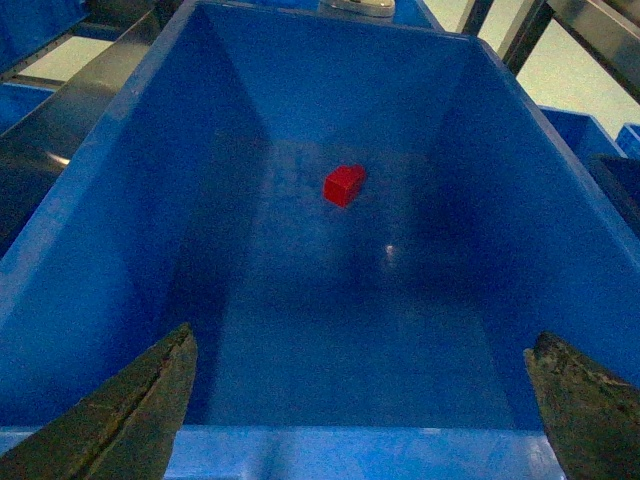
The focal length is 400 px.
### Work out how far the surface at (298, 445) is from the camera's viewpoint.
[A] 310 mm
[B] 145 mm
B

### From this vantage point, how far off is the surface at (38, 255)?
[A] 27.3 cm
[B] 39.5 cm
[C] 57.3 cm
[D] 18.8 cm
D

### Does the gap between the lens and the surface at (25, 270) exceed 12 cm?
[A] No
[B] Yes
B

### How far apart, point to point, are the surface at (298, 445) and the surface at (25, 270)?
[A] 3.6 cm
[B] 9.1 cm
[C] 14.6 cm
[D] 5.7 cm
C

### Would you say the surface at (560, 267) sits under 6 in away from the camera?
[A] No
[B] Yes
A

